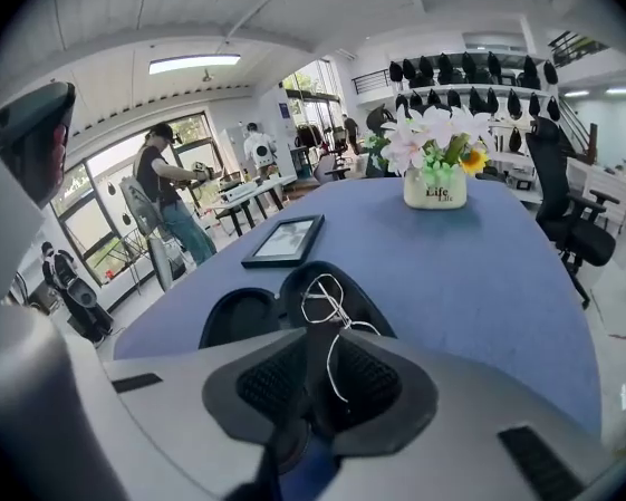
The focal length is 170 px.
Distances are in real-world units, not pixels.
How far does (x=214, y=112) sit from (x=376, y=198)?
455.1 centimetres

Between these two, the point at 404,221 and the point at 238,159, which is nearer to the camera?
the point at 404,221

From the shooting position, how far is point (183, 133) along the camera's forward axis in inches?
109.76

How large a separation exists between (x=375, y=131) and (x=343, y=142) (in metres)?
4.607

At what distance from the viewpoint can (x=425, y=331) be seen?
0.395 feet

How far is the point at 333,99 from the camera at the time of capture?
495.7 cm

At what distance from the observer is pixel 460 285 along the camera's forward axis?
0.463 feet

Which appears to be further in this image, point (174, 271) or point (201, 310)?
point (174, 271)

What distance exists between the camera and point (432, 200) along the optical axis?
10.48 inches

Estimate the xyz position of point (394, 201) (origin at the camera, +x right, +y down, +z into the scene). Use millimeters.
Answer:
(185, -113, 351)

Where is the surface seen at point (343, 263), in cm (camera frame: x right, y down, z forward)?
(4.2, 1.9, 23.0)

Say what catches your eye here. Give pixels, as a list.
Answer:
- glasses [319,290]
- open case [237,314]

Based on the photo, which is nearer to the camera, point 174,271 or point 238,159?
point 174,271

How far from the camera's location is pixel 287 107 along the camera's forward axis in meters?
3.930

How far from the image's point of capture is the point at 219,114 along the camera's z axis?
9.748 feet

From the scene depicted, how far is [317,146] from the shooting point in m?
4.988

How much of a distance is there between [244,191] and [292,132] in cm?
418.6

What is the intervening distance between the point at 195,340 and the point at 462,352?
0.287 meters
